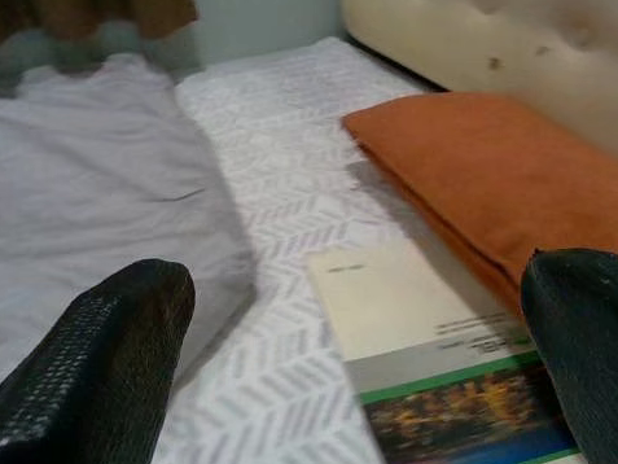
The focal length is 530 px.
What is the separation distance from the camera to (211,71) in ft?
3.37

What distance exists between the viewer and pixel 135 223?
2.000 ft

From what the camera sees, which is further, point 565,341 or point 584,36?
point 584,36

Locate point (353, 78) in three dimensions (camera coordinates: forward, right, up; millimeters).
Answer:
(956, 80, 281)

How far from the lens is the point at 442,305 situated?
49.1cm

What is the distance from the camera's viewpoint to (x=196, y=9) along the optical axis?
0.96 meters

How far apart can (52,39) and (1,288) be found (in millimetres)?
597

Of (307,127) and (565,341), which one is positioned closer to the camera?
(565,341)

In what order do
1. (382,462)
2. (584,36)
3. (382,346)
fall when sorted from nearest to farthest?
(382,462)
(382,346)
(584,36)

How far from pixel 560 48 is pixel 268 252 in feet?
1.37

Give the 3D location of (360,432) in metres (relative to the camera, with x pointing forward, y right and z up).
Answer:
(0.395, 0.039, -0.152)

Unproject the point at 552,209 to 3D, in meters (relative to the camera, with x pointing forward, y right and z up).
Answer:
(0.421, 0.199, 0.019)

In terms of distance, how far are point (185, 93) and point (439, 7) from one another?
461 millimetres

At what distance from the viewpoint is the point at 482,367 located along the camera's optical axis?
17.04 inches

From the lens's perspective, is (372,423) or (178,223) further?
(178,223)

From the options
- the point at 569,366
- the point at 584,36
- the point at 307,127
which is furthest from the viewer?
the point at 307,127

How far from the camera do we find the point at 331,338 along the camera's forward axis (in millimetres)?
468

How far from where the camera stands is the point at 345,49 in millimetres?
1073

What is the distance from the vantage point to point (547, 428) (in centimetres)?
38.7

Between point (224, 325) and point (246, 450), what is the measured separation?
12.9 cm

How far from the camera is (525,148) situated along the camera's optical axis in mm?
499

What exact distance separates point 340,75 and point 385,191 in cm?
39.5

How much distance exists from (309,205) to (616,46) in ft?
1.25
